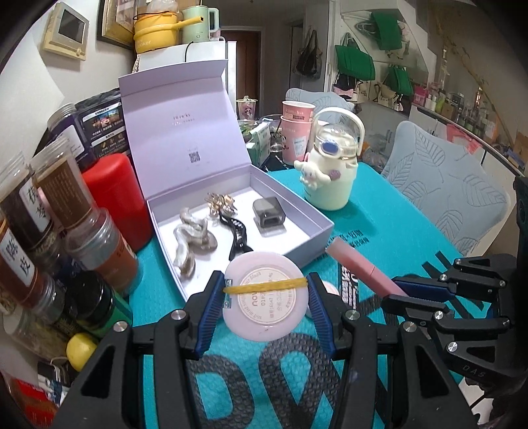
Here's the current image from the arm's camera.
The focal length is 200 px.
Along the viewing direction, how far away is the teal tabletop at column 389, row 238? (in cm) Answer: 33.4 centimeters.
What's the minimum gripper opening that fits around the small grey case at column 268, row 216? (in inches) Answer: 1.8 inches.
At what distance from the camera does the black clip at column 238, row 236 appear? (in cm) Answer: 31.1 centimeters.
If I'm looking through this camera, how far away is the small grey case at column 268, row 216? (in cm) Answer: 32.0 centimeters.
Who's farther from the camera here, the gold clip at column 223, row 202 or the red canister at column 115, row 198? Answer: The gold clip.
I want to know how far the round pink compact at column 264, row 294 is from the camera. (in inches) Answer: 4.2 inches.
